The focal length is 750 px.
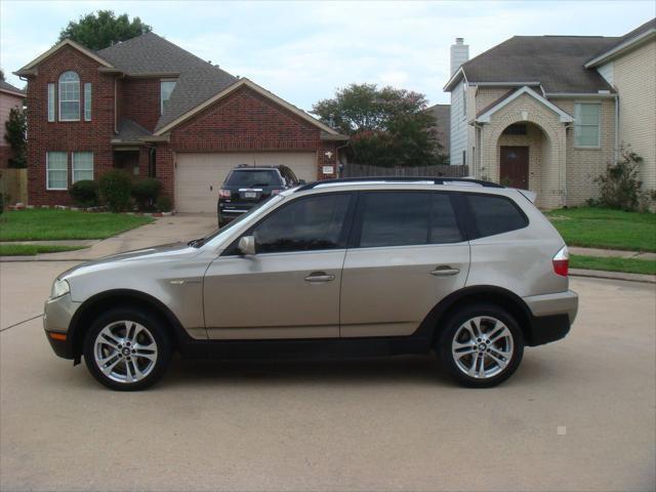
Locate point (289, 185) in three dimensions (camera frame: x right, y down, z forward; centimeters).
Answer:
(-98, -155, 1902)

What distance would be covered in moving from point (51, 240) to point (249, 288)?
13.7 m

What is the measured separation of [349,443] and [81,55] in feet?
95.6

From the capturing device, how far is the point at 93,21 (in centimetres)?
6044

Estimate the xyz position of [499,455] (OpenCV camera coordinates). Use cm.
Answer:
(113, 138, 492)

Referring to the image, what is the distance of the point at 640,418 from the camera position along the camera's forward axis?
568cm

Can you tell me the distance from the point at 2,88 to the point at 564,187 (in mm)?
27400

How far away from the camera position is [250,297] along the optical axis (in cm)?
618

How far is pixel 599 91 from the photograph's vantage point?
29.0 metres

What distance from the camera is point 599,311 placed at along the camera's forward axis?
33.3 feet

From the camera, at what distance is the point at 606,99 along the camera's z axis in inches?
1148

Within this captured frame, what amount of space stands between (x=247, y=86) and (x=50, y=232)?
33.4ft

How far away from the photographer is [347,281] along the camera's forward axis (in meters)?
6.20

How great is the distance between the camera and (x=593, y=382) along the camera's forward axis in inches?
263

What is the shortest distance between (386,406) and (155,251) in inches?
96.8

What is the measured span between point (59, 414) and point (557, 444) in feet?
12.2

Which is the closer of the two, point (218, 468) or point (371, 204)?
point (218, 468)

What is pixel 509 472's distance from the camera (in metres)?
4.67

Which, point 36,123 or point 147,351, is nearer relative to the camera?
point 147,351

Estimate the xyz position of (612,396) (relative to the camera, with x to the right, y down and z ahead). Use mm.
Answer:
(2389, 1261, 6266)

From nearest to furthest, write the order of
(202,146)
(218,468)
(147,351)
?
(218,468) < (147,351) < (202,146)

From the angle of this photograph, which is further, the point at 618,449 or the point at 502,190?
the point at 502,190

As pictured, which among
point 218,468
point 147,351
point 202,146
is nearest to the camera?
point 218,468
